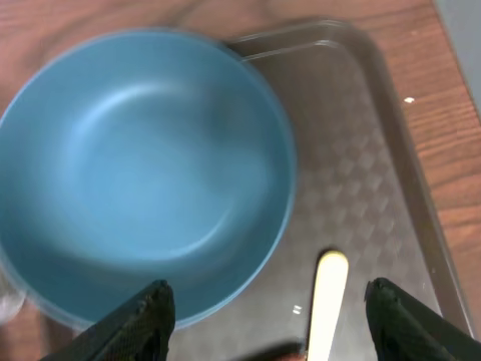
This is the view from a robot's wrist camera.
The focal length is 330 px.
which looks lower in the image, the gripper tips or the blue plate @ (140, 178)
The gripper tips

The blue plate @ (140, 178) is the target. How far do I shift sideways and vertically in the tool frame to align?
10.1 centimeters to the left and 4.1 centimeters down

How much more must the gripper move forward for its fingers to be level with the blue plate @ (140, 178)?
Approximately 16.5 centimeters

